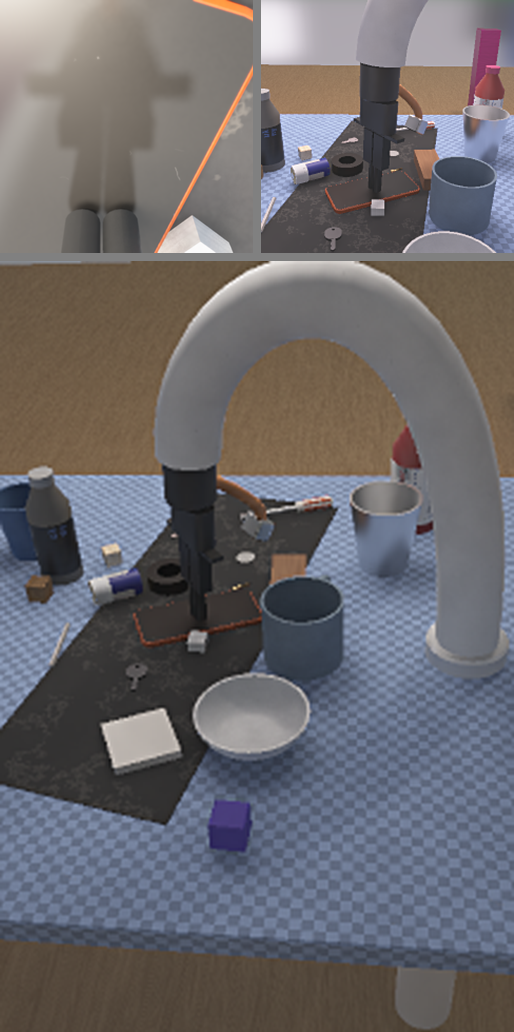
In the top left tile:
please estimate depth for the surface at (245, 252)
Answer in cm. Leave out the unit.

13.5

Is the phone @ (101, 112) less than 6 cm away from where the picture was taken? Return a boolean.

False

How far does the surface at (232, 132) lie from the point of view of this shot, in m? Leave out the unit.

0.108

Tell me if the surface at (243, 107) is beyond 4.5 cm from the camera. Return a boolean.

True

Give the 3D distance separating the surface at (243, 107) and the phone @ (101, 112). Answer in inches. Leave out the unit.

1.7

